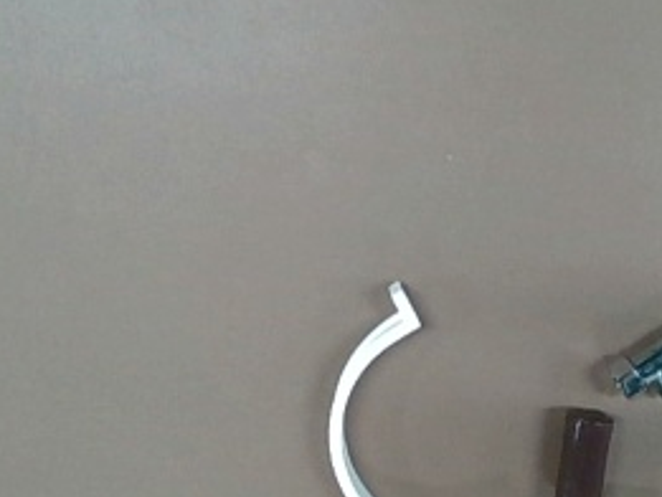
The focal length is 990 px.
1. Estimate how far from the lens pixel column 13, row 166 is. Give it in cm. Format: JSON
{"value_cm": 61.3}
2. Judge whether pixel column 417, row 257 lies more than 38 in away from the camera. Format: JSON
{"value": false}
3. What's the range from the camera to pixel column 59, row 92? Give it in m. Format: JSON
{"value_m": 0.606}
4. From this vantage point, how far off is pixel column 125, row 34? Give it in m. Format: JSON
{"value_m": 0.599}
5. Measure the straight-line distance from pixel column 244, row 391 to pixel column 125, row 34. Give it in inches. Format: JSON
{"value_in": 9.0}
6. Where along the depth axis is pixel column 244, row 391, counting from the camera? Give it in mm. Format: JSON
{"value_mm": 621}
